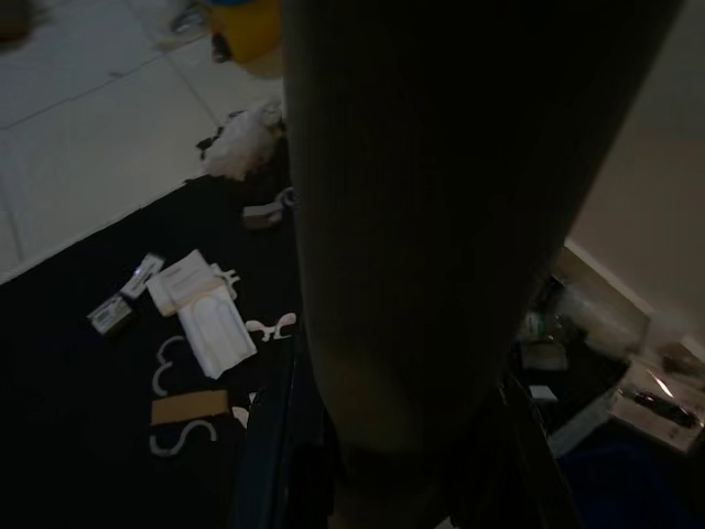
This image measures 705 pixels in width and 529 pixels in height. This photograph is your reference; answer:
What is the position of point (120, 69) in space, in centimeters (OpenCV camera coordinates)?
(-39.2, -31.7, 71.0)

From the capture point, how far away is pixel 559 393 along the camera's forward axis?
1.356 ft

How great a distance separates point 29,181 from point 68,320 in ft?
0.813

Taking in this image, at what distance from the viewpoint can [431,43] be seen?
0.115 ft

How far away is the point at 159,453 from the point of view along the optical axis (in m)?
0.410

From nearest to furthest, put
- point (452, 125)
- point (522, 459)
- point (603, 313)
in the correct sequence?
point (452, 125)
point (522, 459)
point (603, 313)

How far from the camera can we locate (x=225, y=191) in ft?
1.839

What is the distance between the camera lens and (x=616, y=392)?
0.397 m

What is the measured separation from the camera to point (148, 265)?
51.0 centimetres

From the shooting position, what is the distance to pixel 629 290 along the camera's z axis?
407 mm

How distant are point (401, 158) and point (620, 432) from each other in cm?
45.3

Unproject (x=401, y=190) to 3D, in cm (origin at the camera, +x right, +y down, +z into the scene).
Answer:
(0.4, -0.7, 4.3)

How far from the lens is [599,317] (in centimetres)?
41.8

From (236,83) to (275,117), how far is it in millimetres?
178

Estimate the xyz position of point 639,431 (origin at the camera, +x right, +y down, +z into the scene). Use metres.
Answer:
(0.247, 0.149, 0.390)

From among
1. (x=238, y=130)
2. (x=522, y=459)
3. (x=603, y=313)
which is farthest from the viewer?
(x=238, y=130)

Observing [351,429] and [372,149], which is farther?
[351,429]

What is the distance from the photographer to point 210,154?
51.9cm

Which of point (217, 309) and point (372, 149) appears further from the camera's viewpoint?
point (217, 309)

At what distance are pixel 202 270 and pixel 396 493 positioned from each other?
463 mm

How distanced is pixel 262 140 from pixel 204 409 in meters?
0.317

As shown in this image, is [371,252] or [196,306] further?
[196,306]

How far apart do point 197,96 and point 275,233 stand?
301mm
